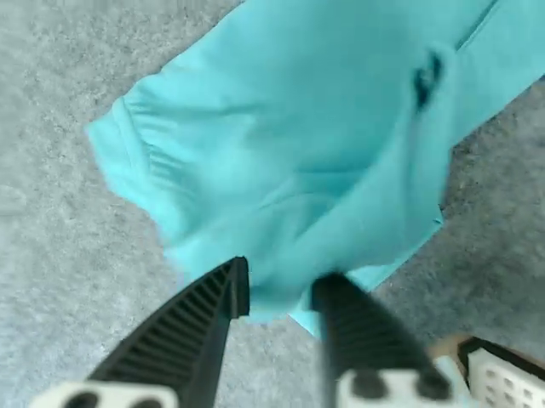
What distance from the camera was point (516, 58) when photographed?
7.48 inches

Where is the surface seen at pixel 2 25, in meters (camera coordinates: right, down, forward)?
(-0.193, -0.130, 0.274)

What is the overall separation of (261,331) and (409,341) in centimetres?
18.4

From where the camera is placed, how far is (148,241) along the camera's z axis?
0.272 m

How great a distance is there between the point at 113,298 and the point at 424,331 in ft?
0.704

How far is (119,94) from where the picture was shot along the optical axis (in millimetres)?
261

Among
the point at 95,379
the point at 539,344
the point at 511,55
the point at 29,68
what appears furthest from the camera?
the point at 29,68

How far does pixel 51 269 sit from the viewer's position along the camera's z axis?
291 mm

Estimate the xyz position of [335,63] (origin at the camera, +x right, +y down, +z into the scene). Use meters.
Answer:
(0.035, -0.078, 0.211)

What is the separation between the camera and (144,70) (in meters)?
0.255

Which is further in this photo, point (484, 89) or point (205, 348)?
point (484, 89)

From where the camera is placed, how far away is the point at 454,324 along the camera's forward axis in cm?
23.3

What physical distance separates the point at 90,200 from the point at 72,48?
0.343ft

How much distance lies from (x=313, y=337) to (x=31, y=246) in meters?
0.221

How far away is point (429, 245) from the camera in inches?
9.08

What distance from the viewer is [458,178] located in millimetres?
223

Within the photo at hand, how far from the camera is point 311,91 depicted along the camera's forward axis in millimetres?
216

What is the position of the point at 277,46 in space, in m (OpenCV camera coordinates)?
(0.003, -0.089, 0.216)

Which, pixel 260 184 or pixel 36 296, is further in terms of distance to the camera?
pixel 36 296

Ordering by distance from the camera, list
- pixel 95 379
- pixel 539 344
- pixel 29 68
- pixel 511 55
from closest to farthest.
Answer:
pixel 95 379
pixel 511 55
pixel 539 344
pixel 29 68

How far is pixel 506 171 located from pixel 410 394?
0.188 meters

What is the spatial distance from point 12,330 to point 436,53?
357 mm

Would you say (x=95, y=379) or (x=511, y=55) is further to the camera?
(x=511, y=55)
